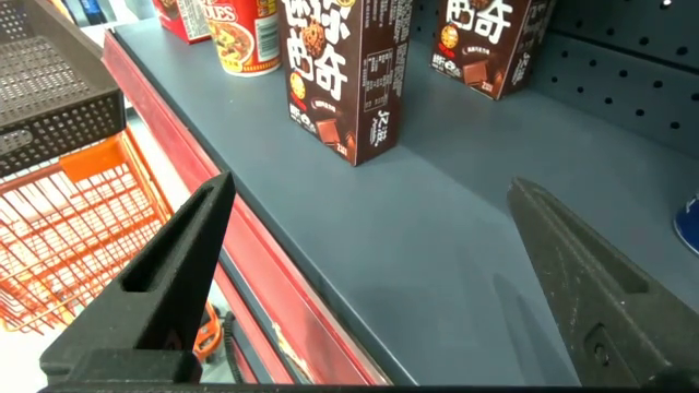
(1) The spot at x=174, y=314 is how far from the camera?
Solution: The depth is 8.1 centimetres.
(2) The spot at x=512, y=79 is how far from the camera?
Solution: The depth is 34.9 centimetres.
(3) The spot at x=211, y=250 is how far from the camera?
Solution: The depth is 10.5 centimetres.
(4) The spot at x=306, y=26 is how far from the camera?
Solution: The depth is 25.4 centimetres.
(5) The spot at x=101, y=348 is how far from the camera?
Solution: The depth is 6.3 centimetres.
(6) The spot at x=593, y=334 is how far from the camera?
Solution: The depth is 8.4 centimetres.
